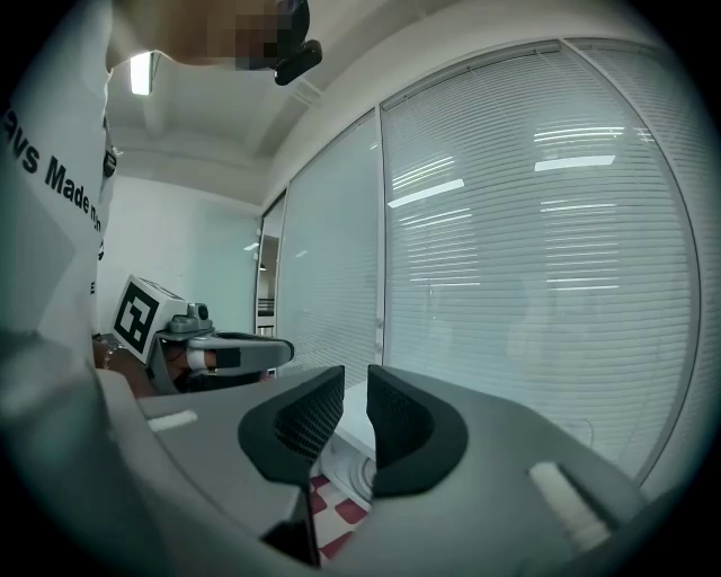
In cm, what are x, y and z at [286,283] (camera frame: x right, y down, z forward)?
(-67.0, -2.3, 145.5)

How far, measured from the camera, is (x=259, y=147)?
2.121 meters

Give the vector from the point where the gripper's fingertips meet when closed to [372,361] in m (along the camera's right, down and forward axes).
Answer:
(0.056, 0.280, 0.611)

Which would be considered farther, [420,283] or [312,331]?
[312,331]

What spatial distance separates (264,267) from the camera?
2.438 meters

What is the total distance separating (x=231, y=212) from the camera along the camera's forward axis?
2061mm

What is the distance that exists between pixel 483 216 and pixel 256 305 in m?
2.815

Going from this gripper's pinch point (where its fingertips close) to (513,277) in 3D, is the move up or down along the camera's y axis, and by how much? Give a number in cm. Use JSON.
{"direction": "up", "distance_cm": 7.7}

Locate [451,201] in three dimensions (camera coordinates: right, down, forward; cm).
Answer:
(33.1, -31.3, 54.7)

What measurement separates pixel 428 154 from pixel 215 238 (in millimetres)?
2708

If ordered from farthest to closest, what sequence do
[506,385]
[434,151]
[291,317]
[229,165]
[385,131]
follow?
[229,165], [291,317], [385,131], [434,151], [506,385]

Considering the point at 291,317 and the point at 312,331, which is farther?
the point at 291,317

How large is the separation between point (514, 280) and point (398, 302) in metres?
0.414

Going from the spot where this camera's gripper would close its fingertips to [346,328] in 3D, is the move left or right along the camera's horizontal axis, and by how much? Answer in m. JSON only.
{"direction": "left", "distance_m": 0.068}

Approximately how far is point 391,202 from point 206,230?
2577 mm

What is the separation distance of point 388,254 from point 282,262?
123.5cm

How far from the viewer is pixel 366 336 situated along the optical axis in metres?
0.742

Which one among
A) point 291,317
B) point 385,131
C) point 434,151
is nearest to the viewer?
point 434,151

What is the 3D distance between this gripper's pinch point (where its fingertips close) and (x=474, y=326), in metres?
0.517

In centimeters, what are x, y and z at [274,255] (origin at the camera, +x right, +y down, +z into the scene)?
(-138.2, -49.0, 251.2)

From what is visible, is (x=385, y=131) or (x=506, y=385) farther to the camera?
(x=385, y=131)

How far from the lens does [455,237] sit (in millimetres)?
535

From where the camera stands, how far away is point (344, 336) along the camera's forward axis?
853mm

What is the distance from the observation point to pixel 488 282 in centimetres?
45.4

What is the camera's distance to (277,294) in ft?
5.262

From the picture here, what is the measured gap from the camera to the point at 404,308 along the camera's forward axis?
25.61 inches

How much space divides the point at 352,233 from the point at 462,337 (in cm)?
70.7
